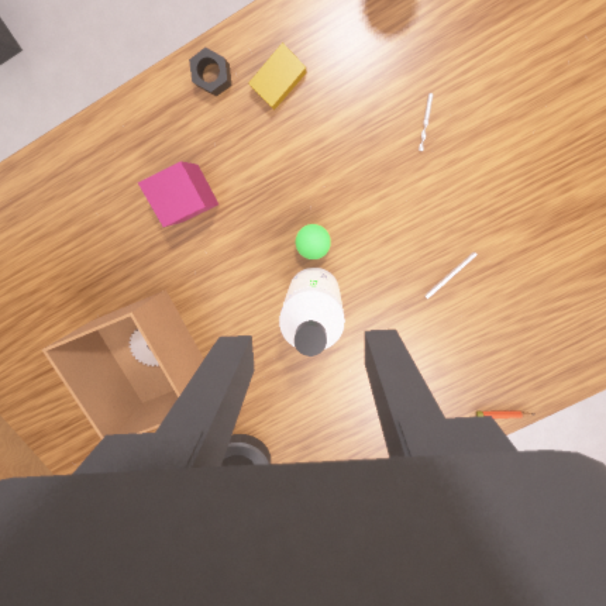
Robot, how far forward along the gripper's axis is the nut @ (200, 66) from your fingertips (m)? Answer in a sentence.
Along the tool axis, the nut @ (200, 66) sits beyond the tool tip by 0.287 m.
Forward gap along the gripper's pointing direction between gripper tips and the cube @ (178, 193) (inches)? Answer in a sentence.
The fingertips would come level with the cube @ (178, 193) after a forward move of 9.7 in.
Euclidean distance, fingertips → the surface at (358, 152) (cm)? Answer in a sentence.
From the end effector fingertips to the surface at (358, 152) it is 32.0 cm.
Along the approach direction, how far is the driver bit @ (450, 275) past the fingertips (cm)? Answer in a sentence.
Depth-wise, along the approach, the driver bit @ (450, 275) lies in front of the fingers by 29.0 cm.
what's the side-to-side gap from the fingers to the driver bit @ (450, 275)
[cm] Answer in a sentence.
The side-to-side move that centers the gripper on the driver bit @ (450, 275) is 17.5 cm to the right.
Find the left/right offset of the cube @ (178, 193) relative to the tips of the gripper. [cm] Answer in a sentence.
Laterally, the cube @ (178, 193) lies away from the gripper tips by 14.6 cm to the left.
